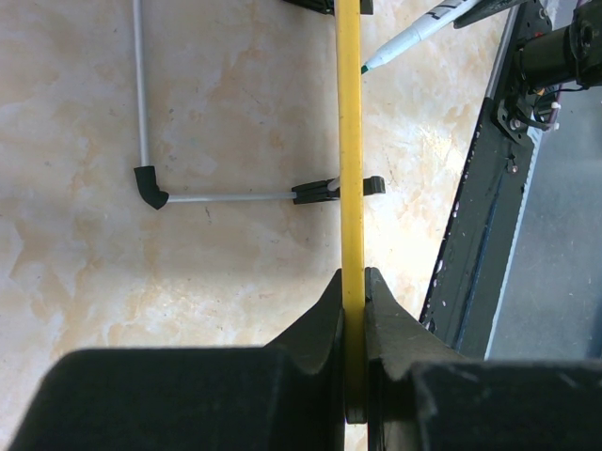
Query: Give me the side offset to the yellow strip near x=349, y=180, measured from the fingertips. I need it in centimetres. Reply in plain English.
Result: Looks like 0.2 centimeters to the left.
Query: Determine if the white marker near x=432, y=25 is positioned left of the end effector.
Result: no
Query: Depth to the yellow strip near x=349, y=180, please. I need it in centimetres. Reply in plain English.
Result: 10.6 centimeters or so.
